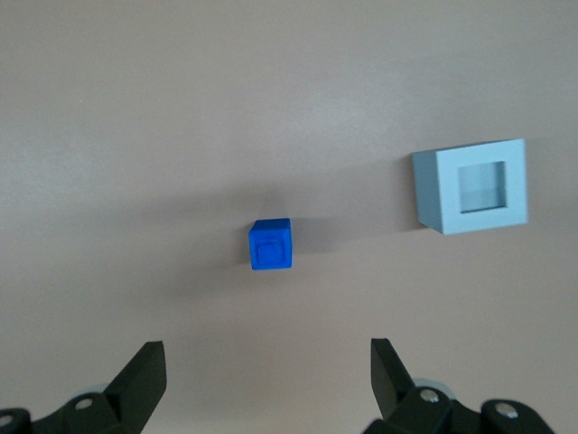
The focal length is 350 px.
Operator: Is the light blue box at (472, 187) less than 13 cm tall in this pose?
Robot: yes
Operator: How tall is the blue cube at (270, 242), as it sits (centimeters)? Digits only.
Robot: 7.9
